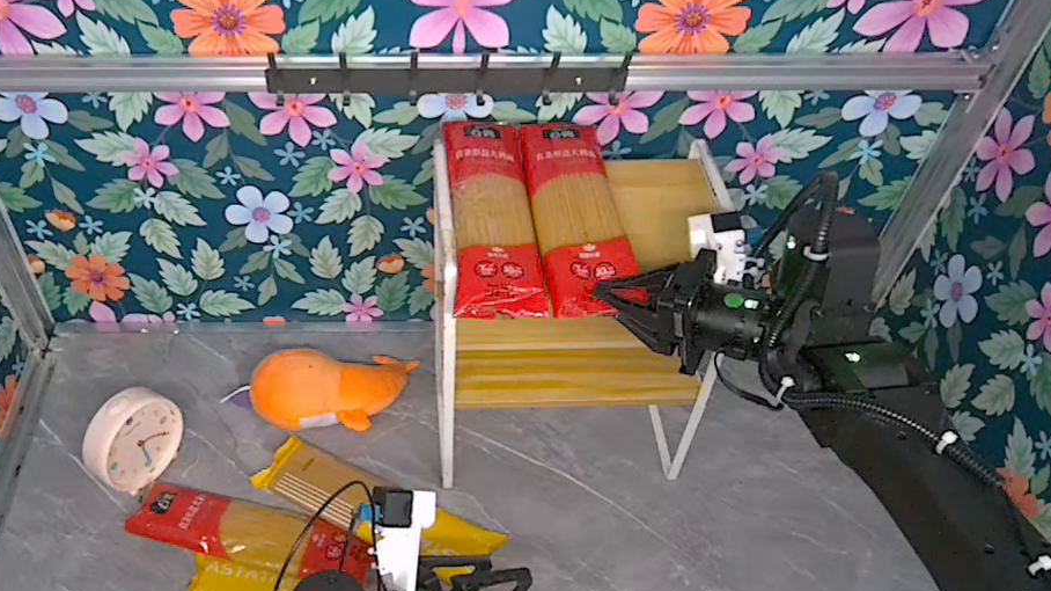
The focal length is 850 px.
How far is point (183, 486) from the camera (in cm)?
106.9
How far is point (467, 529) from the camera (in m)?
1.007
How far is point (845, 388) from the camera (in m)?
0.590
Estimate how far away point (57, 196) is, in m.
1.101
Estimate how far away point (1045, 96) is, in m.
0.896
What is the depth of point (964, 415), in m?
1.030
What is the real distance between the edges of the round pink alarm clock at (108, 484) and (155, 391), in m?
0.125
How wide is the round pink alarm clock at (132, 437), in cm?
13.9
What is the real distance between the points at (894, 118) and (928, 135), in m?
0.057
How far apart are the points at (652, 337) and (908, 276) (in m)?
0.613
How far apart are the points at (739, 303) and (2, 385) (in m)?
0.981
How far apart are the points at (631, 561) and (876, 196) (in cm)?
57.7
